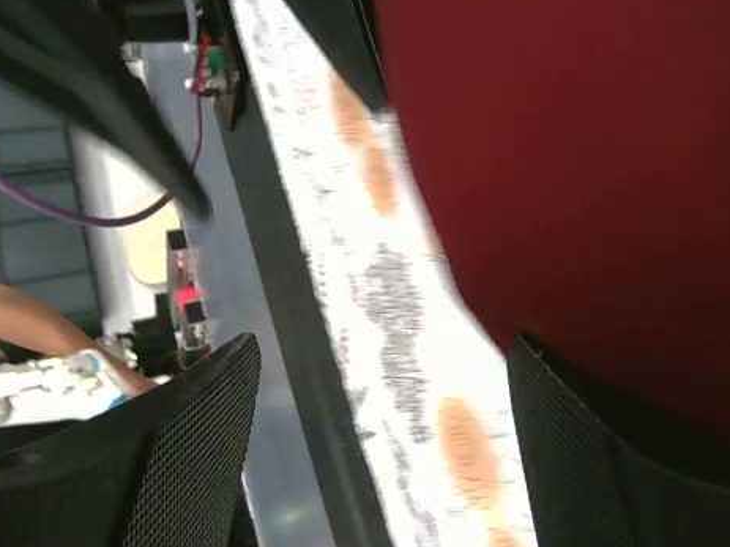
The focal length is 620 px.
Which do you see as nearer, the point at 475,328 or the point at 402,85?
the point at 402,85

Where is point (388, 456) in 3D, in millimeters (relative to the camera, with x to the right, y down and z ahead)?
(11, 85, 290)

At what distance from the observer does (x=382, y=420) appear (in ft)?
0.950

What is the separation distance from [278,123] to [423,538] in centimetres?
22.7

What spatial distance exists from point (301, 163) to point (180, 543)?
0.247 m

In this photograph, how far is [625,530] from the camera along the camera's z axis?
0.077 m

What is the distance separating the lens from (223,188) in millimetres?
530

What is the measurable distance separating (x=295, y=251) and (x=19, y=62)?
0.711 ft

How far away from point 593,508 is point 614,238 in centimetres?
5.5

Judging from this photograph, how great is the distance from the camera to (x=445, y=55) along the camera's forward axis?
151 millimetres

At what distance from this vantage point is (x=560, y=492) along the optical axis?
0.348 feet

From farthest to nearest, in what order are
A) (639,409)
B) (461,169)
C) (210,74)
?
(210,74), (461,169), (639,409)

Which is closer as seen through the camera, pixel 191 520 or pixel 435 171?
pixel 191 520

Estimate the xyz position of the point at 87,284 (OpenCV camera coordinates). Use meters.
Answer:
(-0.946, 0.037, 2.143)

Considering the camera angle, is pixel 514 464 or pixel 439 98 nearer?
pixel 439 98

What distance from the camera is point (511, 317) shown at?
0.511 feet

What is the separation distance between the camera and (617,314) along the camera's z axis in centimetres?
12.5

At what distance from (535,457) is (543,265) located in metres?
0.043

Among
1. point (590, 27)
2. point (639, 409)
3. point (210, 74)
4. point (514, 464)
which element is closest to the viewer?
point (639, 409)

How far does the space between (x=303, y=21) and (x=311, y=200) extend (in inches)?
5.49

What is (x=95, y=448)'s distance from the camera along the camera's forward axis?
0.081 m

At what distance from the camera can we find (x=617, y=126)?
0.380 feet

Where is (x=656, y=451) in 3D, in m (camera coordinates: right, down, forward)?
(0.037, 0.023, 0.078)
